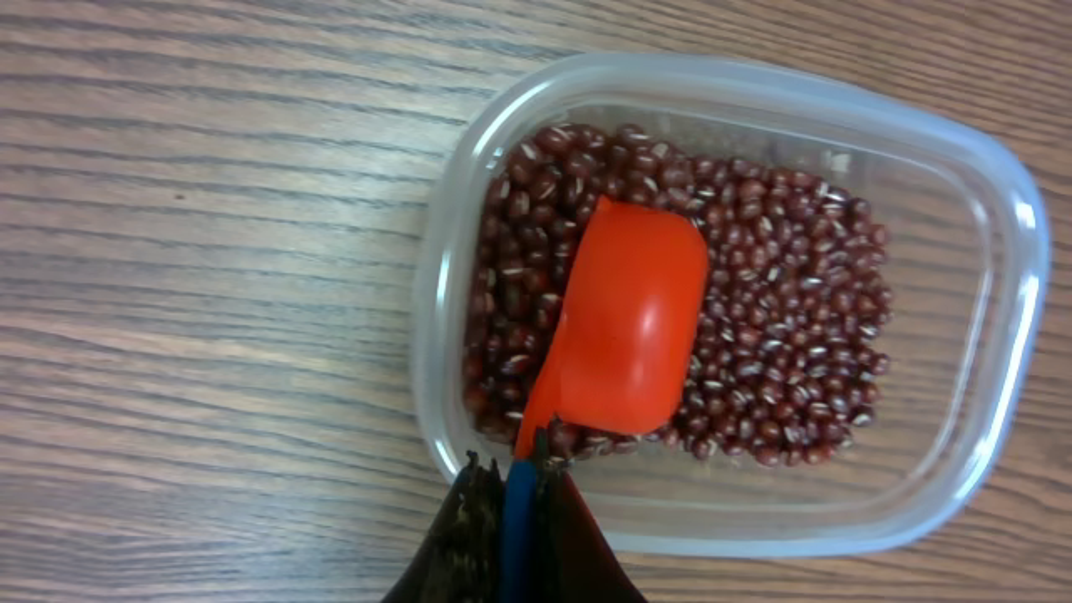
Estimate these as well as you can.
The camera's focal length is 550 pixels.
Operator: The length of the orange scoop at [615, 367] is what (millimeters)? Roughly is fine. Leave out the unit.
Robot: 55
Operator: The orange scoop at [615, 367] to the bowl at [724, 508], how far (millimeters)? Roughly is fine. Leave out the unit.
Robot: 135
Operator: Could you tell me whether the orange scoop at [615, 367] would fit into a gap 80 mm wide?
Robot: Yes.
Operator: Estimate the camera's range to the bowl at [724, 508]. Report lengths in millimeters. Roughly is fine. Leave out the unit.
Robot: 223
